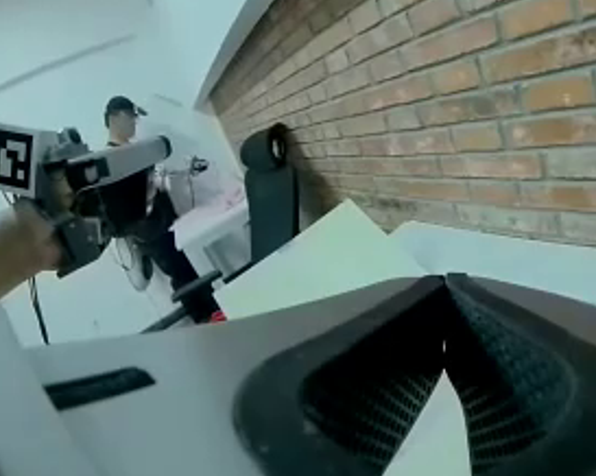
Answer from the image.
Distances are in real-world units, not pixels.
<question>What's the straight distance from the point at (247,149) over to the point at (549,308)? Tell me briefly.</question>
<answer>Around 146.9 cm, point to point.</answer>
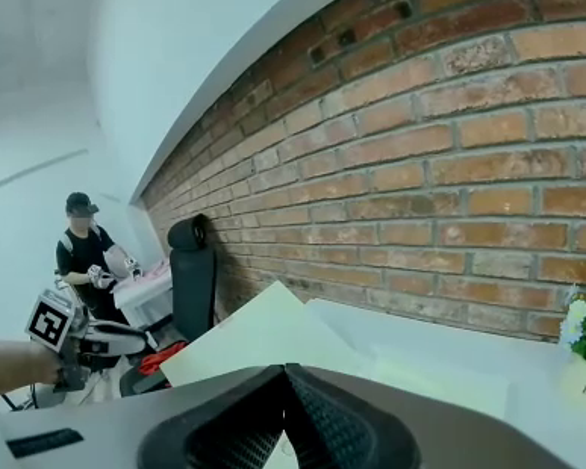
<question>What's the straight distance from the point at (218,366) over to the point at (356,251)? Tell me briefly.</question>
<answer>Around 40.6 cm, point to point.</answer>
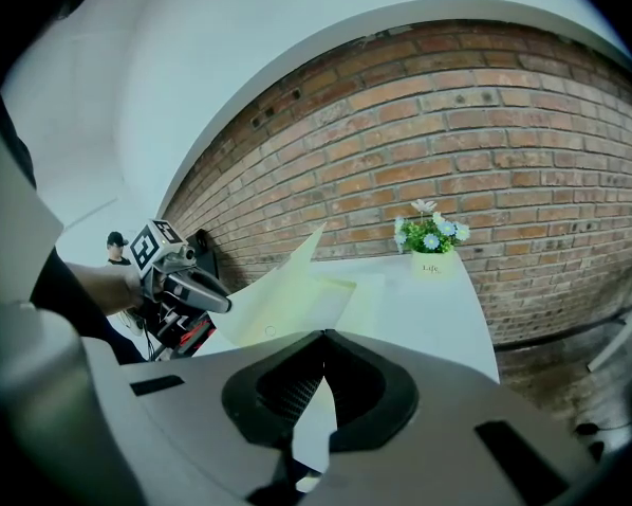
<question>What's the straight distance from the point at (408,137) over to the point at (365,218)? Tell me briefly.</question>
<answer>Around 28.9 cm, point to point.</answer>
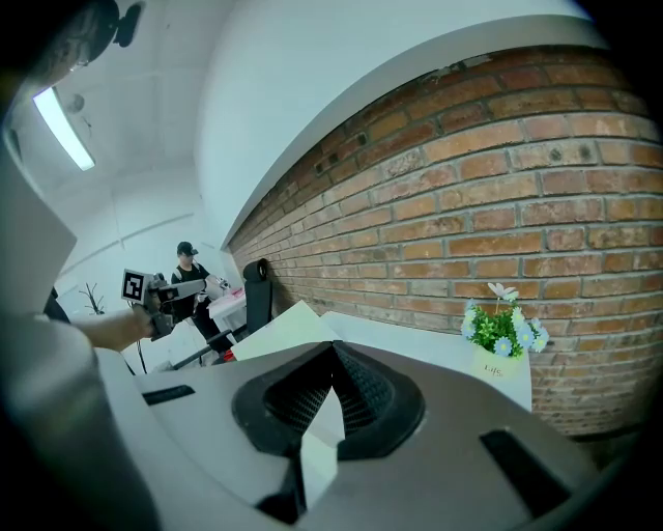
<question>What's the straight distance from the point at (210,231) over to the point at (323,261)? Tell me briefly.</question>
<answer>Around 239.1 cm, point to point.</answer>
